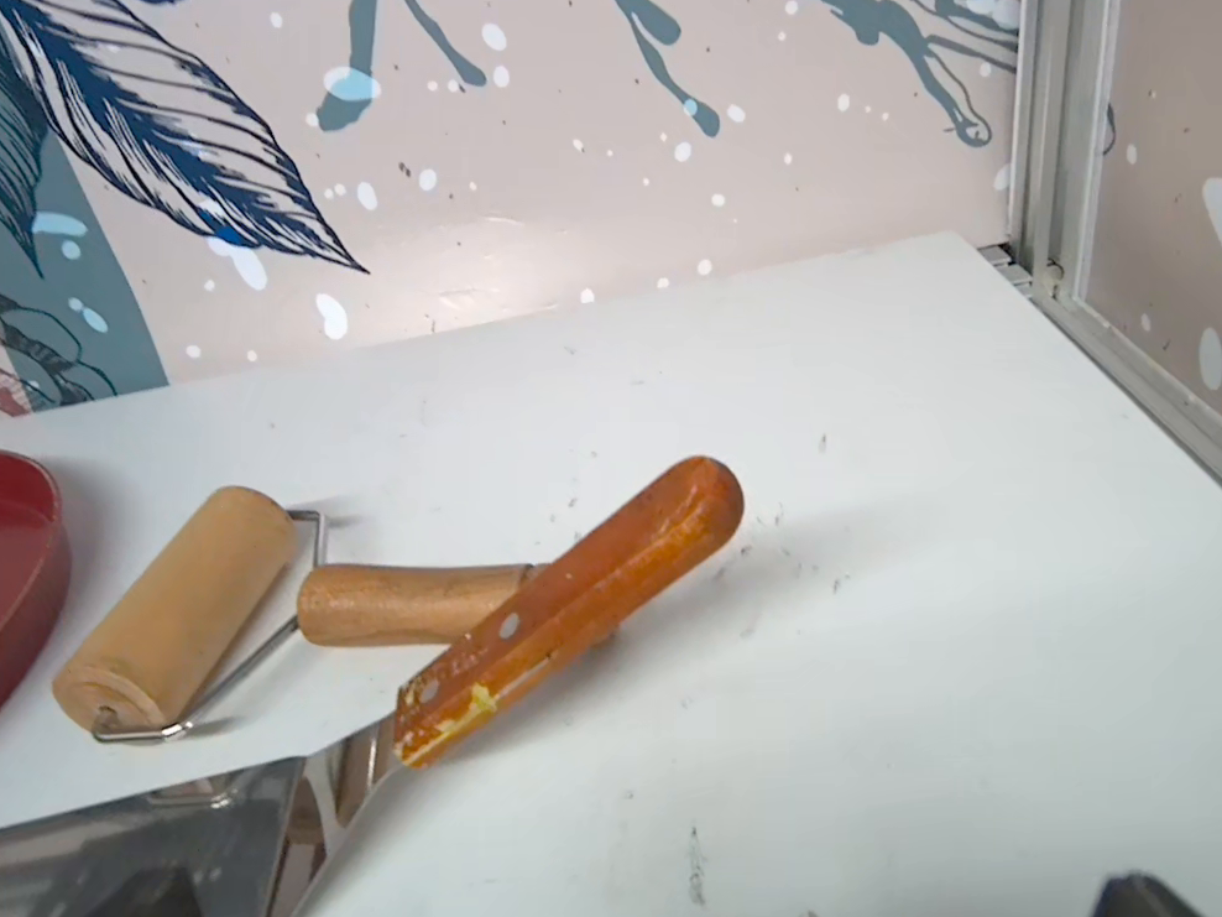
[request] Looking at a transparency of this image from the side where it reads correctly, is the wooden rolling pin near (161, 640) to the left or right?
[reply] left
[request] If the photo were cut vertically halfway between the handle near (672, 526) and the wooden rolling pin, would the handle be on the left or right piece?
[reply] right
